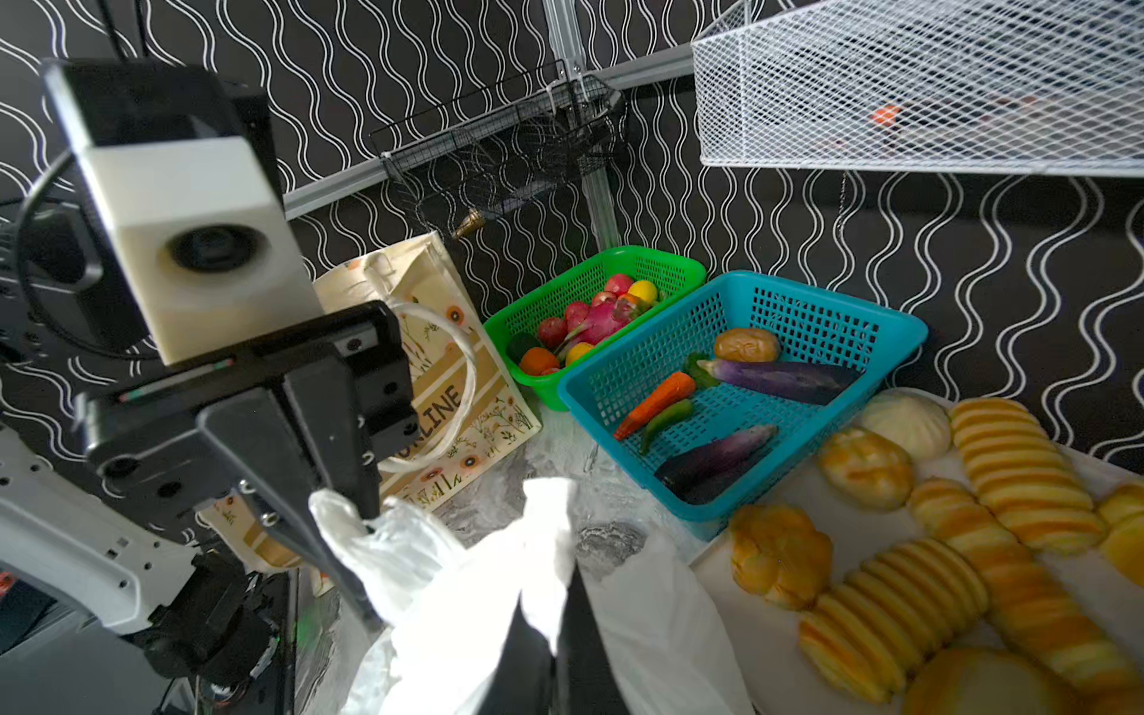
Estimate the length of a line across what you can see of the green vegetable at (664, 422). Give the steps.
True size ≈ 8.8 cm
Endpoints: (642, 442), (691, 401)
Size in pixels = √((691 - 642)² + (442 - 401)²) = 64 px
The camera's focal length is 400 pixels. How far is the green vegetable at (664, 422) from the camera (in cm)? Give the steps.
Distance = focal length · true size / size in pixels = 400 · 8.8 / 64 = 55.0 cm
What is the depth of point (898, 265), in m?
0.440
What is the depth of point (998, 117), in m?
0.233
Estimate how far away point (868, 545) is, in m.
0.369
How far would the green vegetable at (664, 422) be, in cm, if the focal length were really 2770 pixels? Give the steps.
Distance = focal length · true size / size in pixels = 2770 · 8.8 / 64 = 380.9 cm
